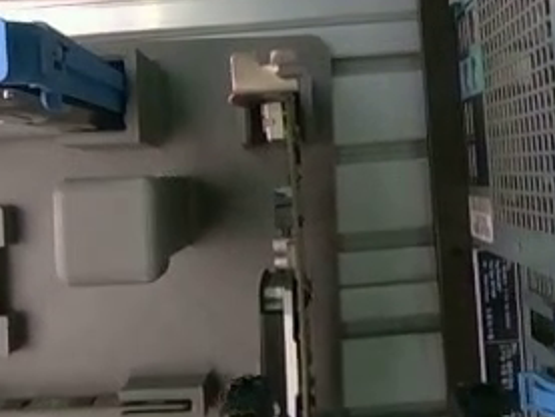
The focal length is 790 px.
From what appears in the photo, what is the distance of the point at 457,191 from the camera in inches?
13.27

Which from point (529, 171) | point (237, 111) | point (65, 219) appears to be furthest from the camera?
point (237, 111)

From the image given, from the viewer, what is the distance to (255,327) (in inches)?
14.03

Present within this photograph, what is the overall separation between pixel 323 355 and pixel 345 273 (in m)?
0.038

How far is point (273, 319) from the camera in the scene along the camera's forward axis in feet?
0.923

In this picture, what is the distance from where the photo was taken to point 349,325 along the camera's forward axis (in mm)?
361

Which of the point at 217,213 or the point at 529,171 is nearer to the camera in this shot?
the point at 529,171

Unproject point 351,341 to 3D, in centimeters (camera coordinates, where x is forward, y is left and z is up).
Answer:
(36.2, -3.4, -6.1)

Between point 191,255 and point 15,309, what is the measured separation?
0.267 ft

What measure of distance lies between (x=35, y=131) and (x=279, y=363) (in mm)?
154

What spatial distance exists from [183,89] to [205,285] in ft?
0.290

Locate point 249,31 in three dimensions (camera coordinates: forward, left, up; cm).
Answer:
(35.5, 1.2, 8.0)

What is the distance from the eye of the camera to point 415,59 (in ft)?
1.156

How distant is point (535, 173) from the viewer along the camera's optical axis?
23.9 cm

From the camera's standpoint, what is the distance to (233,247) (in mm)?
356

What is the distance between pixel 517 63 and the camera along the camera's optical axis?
9.78 inches

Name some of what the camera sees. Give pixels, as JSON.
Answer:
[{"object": "gpu", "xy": [283, 387]}]

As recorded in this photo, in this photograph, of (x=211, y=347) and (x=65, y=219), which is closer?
(x=65, y=219)
